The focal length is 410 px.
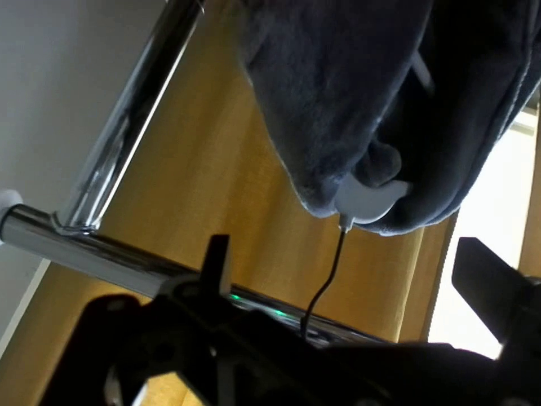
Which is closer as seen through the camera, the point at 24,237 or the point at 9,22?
the point at 24,237

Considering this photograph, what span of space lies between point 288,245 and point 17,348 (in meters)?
0.757

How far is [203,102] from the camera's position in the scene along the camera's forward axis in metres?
1.208

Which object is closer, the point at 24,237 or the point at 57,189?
the point at 24,237

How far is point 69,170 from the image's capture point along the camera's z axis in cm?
112.7

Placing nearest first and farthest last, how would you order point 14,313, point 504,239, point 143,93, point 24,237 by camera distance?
point 24,237 < point 143,93 < point 14,313 < point 504,239

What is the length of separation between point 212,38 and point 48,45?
47.1 cm

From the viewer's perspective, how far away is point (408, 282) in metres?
1.114

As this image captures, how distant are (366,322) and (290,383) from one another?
1088 mm

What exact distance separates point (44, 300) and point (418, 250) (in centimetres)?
102.9

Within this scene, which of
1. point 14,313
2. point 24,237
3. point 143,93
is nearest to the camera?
point 24,237

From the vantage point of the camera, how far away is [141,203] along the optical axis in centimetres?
111.8

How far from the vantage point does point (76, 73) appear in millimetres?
1179

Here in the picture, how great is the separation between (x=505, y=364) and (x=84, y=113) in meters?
1.259

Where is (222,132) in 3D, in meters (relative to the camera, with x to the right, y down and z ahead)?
(-0.138, -0.201, 1.179)

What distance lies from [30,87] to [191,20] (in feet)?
3.484

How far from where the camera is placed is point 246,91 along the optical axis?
4.020 feet

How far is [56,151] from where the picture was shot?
1.126 meters

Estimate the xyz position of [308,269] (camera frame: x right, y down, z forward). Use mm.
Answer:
(103, 182, 1123)

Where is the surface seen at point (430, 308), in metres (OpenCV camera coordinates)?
(0.438, 0.288, 1.139)

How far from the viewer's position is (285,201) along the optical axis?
1.165m

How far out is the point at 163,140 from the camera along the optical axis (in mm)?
1180

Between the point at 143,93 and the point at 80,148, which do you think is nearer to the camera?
the point at 143,93
